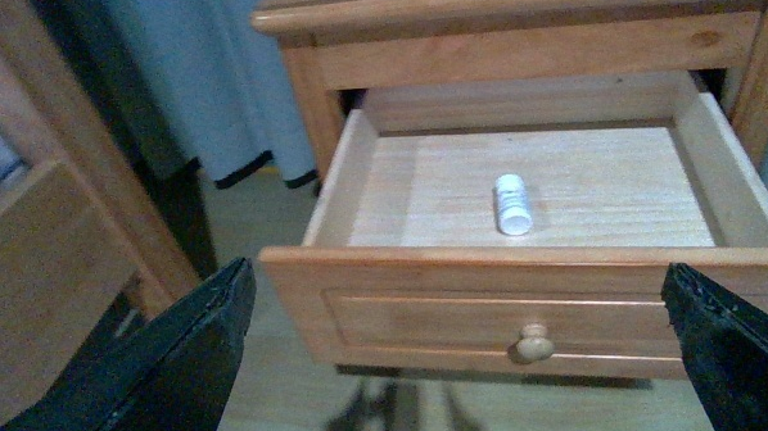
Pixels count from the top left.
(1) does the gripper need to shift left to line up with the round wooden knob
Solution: No.
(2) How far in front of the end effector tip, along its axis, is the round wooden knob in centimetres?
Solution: About 16.6 cm.
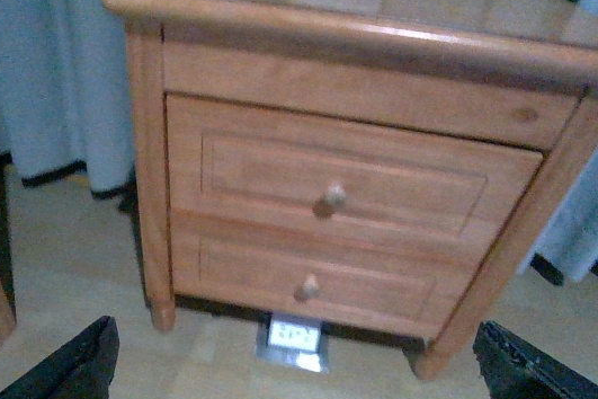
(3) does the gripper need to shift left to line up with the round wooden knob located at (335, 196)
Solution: No.
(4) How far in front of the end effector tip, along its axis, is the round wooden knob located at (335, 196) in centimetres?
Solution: About 35.4 cm.
